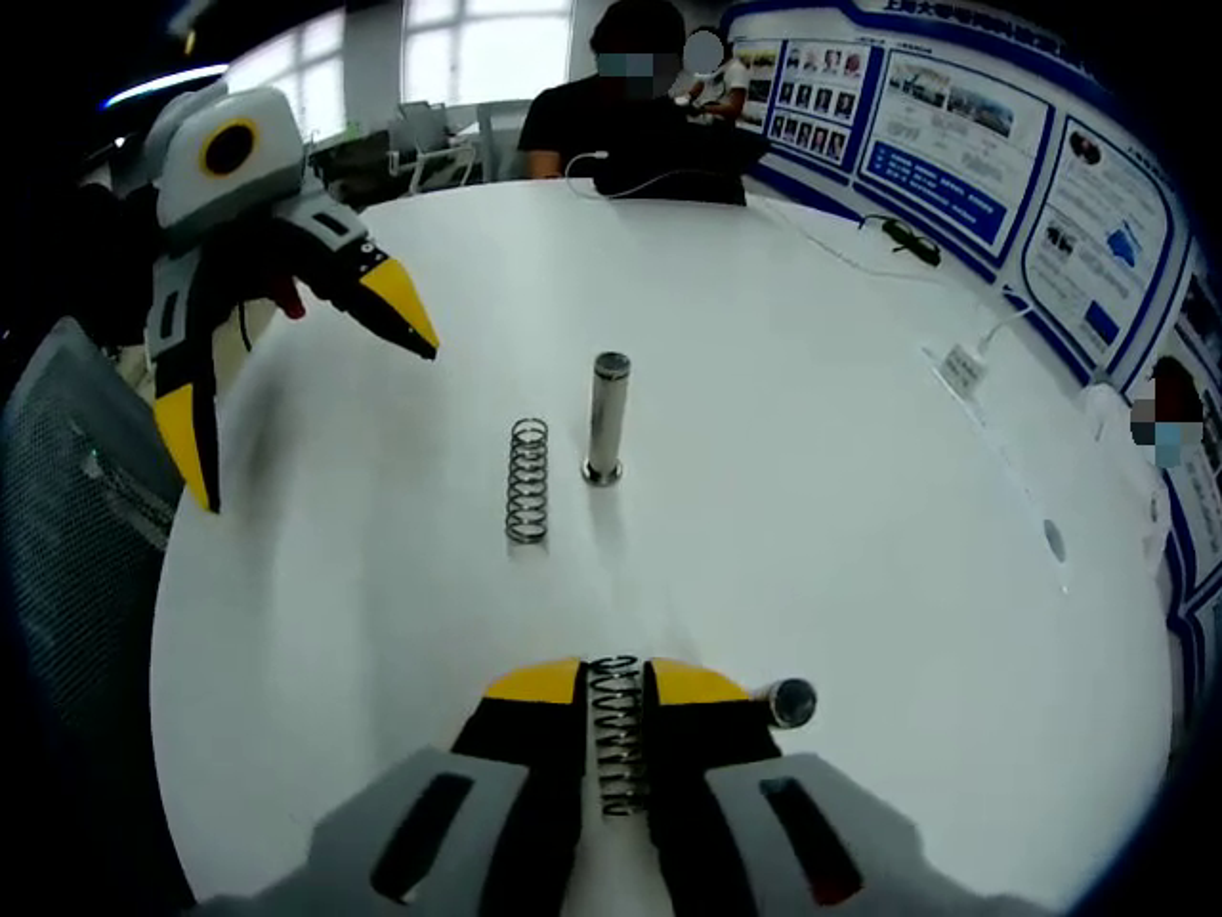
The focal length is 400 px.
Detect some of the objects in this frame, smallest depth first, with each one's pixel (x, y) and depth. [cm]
- silver metal pin: [611, 369], 12.0 cm
- black laptop: [669, 157], 41.3 cm

